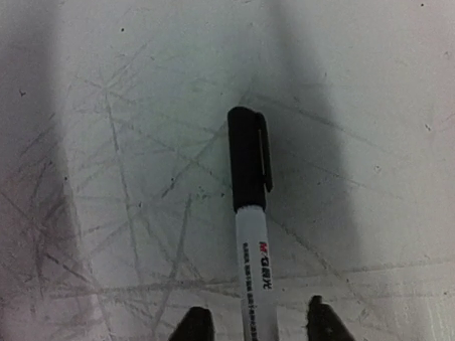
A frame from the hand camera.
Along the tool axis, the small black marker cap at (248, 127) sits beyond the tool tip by 6.1 cm.
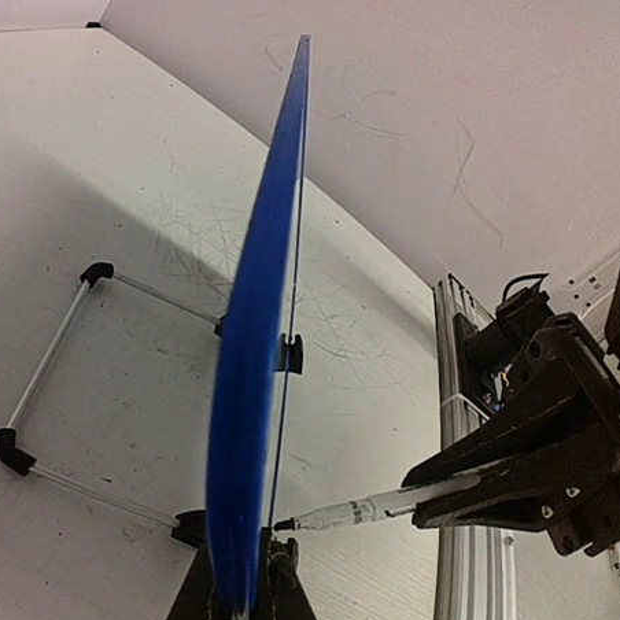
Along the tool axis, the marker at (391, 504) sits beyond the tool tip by 4.6 cm.
